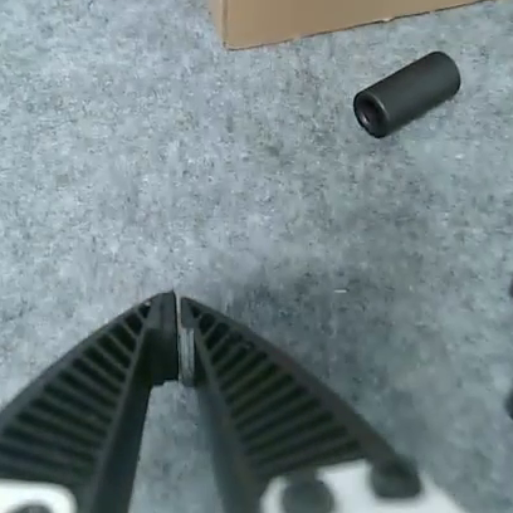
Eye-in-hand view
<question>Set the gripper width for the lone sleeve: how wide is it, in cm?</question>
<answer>1.8 cm</answer>
